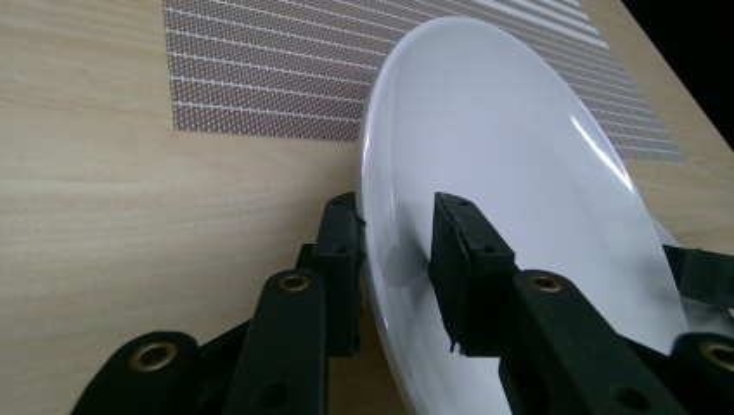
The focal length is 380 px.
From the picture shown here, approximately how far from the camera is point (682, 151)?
14.87 inches

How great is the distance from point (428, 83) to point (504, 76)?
53mm

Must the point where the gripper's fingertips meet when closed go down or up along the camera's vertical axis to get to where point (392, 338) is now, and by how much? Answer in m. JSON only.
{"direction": "down", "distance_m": 0.022}

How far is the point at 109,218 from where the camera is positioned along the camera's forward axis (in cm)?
11.4

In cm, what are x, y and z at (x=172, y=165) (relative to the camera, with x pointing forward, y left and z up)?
(13.1, 6.8, 1.5)

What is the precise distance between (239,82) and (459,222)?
120 millimetres

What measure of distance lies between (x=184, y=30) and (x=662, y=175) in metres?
0.38

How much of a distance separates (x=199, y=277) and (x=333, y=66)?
4.91 inches

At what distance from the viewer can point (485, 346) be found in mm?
79

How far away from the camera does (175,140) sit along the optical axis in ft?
0.44

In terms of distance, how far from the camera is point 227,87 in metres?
0.16

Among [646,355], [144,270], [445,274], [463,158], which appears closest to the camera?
[646,355]

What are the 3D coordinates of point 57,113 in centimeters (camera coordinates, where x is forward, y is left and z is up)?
(12.1, 10.1, 3.1)

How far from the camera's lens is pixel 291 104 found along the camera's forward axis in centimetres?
16.8

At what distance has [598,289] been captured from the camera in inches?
7.29

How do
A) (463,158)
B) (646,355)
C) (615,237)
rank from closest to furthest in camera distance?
(646,355)
(463,158)
(615,237)

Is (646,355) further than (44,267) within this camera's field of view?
No

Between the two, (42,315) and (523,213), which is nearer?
(42,315)

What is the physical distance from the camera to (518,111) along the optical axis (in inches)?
7.70

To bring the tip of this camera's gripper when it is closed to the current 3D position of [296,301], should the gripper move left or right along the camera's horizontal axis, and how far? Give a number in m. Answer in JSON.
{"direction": "left", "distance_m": 0.022}

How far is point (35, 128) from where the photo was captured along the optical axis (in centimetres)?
11.6

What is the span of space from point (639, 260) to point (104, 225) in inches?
9.31

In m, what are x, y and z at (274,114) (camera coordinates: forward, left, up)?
(0.161, 0.040, 0.040)

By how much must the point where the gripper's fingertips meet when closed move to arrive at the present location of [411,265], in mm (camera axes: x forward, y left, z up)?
(-8, -3, -9)

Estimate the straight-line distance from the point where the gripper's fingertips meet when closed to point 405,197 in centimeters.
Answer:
1.7

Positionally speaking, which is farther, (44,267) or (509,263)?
(44,267)

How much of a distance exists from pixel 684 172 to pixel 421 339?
1.301 ft
